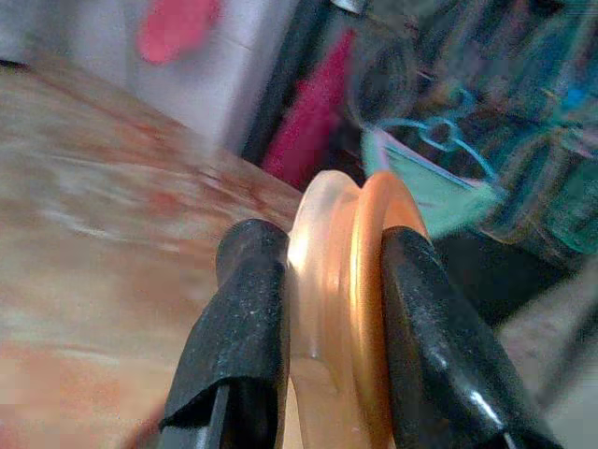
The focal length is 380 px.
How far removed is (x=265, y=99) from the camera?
83.3cm

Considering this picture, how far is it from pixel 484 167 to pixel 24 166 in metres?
0.63

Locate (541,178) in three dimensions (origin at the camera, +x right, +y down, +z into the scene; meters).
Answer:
(0.393, -0.073, 0.611)

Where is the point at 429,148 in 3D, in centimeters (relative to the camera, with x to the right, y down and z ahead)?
(22.6, -13.1, 66.5)

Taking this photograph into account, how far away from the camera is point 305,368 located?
0.257 feet

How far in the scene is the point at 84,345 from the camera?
24.3 cm

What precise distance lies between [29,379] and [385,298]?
0.758 feet

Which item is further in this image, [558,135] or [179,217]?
[558,135]

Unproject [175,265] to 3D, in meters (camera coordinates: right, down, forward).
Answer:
(-0.117, 0.039, 0.349)

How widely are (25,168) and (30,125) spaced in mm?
106

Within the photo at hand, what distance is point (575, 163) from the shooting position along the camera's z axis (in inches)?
23.31

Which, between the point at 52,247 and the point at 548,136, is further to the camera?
the point at 548,136

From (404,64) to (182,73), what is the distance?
0.46 metres

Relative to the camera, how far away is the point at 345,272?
0.270 feet

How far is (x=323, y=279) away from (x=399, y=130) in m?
0.66

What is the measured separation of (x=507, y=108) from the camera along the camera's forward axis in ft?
1.98

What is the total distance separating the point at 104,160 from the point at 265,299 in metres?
0.46

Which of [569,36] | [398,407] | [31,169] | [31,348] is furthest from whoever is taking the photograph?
[569,36]

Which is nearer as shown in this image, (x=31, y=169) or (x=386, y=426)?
(x=386, y=426)

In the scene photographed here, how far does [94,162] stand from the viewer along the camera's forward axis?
17.41 inches

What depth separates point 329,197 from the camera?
9.8 centimetres

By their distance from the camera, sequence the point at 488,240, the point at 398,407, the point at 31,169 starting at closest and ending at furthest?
the point at 398,407 → the point at 31,169 → the point at 488,240

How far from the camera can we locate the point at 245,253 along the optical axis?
0.08 metres
